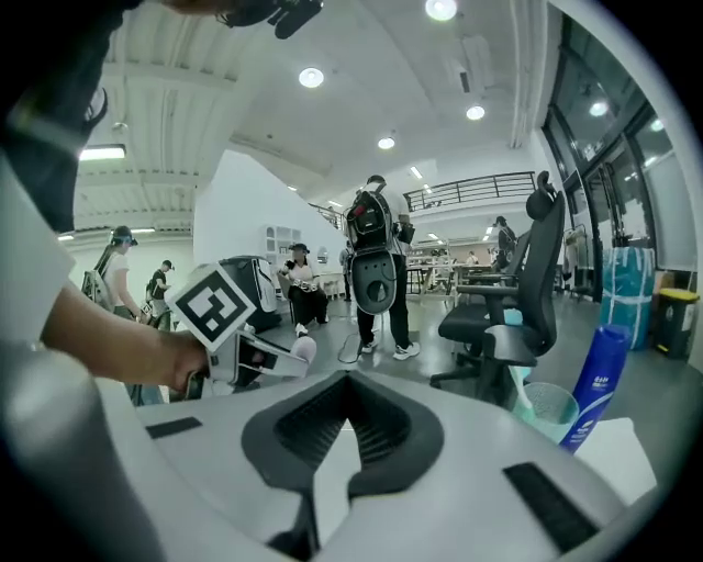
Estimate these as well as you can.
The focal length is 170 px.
[request] Where along the depth axis is the point at (x=412, y=327), counting from the camera?
[reply] About 1.85 meters.
[request] From this vantage point, how far off is the point at (x=243, y=167)?
[reply] About 2.43 meters.
[request] What distance is the point at (x=356, y=343) from the camera at?
[reply] About 1.58 meters.
